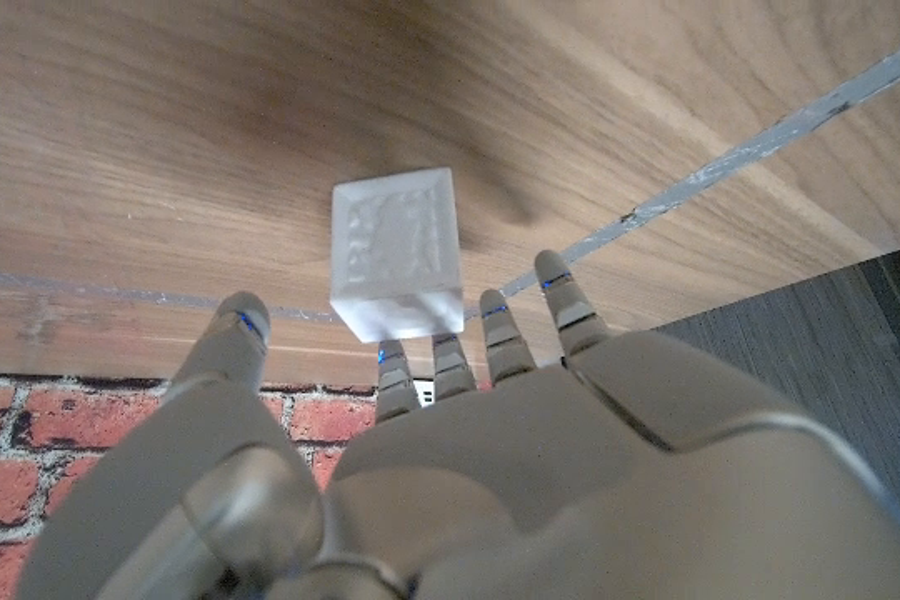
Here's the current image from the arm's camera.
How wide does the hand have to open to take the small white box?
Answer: ~5.2 cm.
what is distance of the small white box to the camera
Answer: ~14.7 cm.
